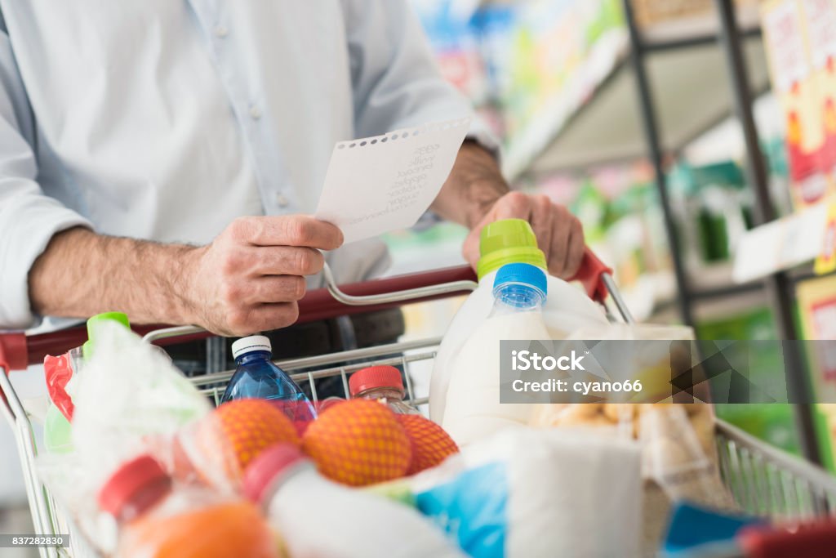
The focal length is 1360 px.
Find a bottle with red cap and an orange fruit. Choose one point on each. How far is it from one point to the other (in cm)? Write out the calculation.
Bottle with red cap: pixel (381, 388), depth ≈ 109.6 cm
Orange fruit: pixel (237, 438), depth ≈ 85.1 cm
Gap across the image ≈ 8.4 cm
Depth gap = 109.6 - 85.1 = 24.5 cm
Distance = sqrt(gap across the image^2 + depth gap^2) = sqrt(8.4^2 + 24.5^2) = 25.9 cm
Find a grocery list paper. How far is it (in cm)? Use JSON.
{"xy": [389, 178], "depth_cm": 110.1}
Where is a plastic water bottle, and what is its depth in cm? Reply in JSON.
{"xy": [266, 380], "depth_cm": 109.8}
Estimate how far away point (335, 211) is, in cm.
111.3
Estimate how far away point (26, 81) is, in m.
1.390
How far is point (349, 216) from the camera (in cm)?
112.6
